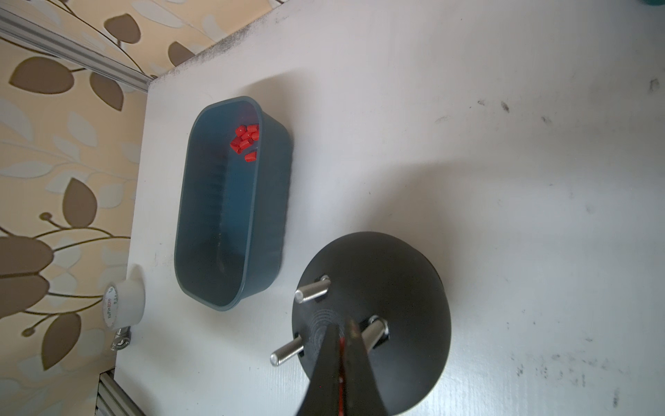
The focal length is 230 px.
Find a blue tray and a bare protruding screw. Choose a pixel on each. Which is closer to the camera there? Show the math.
Blue tray: at (232, 218), depth ≈ 38.8 cm
Bare protruding screw: at (308, 292), depth ≈ 13.8 cm
Comparison: 13.8 < 38.8
Closer to the camera: bare protruding screw
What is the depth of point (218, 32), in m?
0.45
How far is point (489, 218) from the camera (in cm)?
20.2
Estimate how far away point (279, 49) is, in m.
0.37
